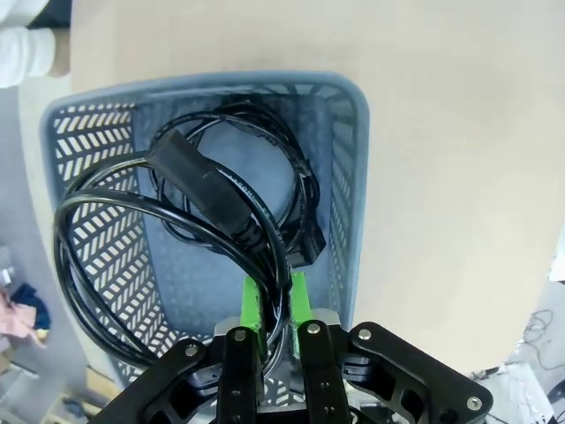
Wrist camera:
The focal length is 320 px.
Looking at this photo, what's the depth of pixel 487,18 (inches)? Digits only.
8.9

which of pixel 123,180 and pixel 518,356 does the camera see from farther away
pixel 518,356

Which one is farther, camera-wise: pixel 433,15 or pixel 513,397?
pixel 513,397

Estimate, in the real 3D scene, the distance from pixel 433,15 to pixel 123,180. (Unit: inches) Digits only.
13.4

I'd like to know the distance between pixel 438,136 and pixel 513,397. (Unit: inches) Digits only.
74.6

Quick one: pixel 228,338 nearer the lens than pixel 438,136? Yes or no?
Yes.

